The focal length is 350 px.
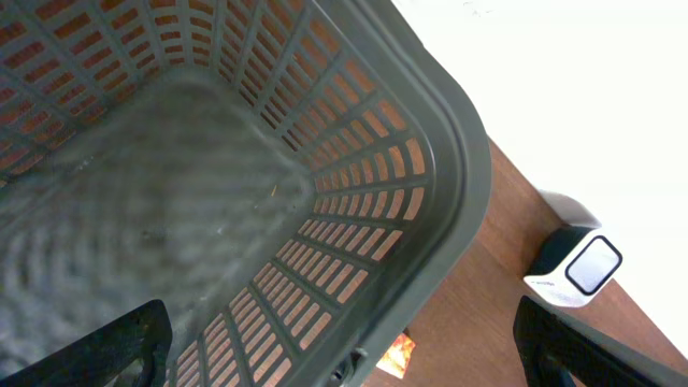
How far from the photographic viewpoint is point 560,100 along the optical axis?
0.45 m

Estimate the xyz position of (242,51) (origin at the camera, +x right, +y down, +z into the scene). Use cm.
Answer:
(-9.6, -13.4, 32.5)

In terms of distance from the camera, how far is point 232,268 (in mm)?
405

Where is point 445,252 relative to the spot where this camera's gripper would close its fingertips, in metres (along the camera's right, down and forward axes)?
(0.060, 0.000, 0.110)

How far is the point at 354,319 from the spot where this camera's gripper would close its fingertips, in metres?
0.11

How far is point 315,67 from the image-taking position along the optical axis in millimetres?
269

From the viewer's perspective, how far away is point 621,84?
1.274ft

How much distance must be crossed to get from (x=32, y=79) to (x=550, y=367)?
1.160ft

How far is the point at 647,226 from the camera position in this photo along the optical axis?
52.2 centimetres

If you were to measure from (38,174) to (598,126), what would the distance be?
2.109 feet

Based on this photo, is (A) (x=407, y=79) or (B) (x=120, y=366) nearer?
(B) (x=120, y=366)

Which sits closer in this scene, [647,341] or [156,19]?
[156,19]

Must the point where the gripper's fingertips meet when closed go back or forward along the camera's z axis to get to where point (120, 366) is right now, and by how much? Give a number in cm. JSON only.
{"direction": "back", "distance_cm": 1.8}

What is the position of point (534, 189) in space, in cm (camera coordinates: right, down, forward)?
(33.2, -0.9, 60.8)

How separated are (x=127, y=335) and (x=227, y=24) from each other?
0.971ft

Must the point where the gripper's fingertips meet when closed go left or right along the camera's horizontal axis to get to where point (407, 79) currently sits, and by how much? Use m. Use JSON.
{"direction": "right", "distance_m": 0.039}

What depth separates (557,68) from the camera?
1.380 feet

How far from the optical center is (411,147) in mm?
256

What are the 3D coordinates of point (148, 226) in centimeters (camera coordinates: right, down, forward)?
(-21.5, 3.4, 37.9)

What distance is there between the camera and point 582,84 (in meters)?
0.42

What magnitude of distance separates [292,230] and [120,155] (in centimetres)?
20.4

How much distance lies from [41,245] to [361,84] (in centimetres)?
35.4

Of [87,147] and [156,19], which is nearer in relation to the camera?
[156,19]

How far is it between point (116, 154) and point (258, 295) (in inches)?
8.47

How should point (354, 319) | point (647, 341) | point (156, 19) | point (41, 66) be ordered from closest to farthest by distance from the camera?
point (354, 319)
point (41, 66)
point (156, 19)
point (647, 341)

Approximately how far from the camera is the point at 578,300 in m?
0.54

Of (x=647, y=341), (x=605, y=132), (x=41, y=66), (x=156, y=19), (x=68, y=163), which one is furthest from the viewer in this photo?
(x=647, y=341)
